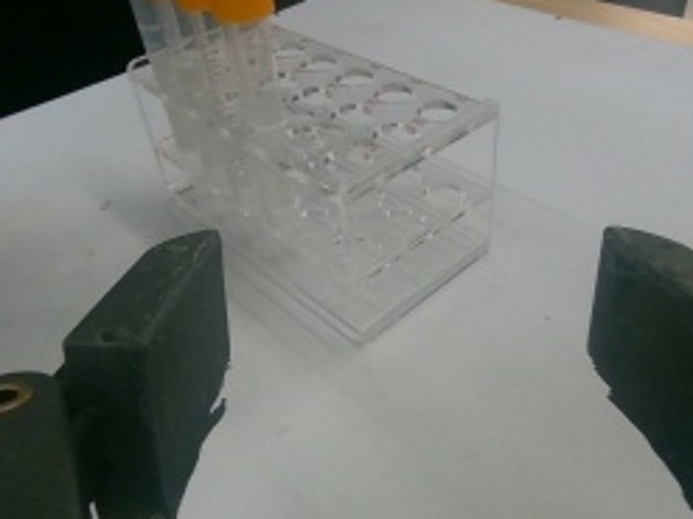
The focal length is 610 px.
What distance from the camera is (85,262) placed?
298mm

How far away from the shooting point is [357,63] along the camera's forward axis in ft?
0.90

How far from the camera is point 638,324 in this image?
89 mm

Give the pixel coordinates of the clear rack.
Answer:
(363, 209)

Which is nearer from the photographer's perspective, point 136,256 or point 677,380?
point 677,380

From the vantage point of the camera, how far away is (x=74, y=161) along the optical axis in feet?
1.22

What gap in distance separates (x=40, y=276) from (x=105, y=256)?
3.0 cm

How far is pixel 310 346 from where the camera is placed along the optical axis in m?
0.24

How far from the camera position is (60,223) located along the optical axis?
1.064 ft

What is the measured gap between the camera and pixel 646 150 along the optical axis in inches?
12.82

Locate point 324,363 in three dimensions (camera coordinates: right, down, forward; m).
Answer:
(-0.008, 0.040, 0.235)

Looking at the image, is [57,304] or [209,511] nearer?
[209,511]

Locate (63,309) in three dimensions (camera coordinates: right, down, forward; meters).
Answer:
(-0.125, 0.023, 0.273)

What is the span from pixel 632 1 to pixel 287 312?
1690 millimetres

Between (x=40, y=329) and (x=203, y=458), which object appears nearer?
(x=203, y=458)

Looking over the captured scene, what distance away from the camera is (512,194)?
0.31 metres

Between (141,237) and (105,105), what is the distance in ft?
0.54

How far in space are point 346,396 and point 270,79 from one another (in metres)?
0.12
